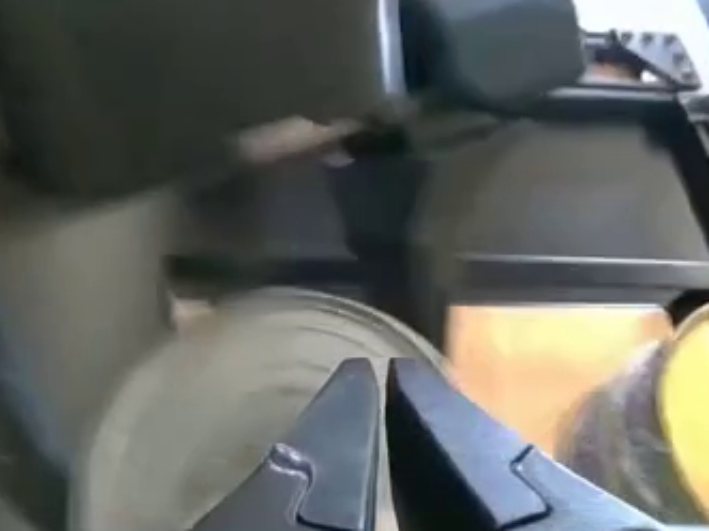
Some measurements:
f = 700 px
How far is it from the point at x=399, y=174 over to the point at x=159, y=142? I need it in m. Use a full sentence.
A straight line from the point at x=399, y=174 to the point at x=159, y=142 would be 0.093 m long.
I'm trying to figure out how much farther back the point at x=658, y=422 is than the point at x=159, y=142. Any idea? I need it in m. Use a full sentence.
Relative to the point at x=159, y=142, the point at x=658, y=422 is further back by 0.116 m.
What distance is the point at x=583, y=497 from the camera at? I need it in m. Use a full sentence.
In this image, the depth of the point at x=583, y=497 is roughly 0.064 m.
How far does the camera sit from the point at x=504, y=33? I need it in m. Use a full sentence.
Relative to the camera, the point at x=504, y=33 sits at a depth of 0.158 m.
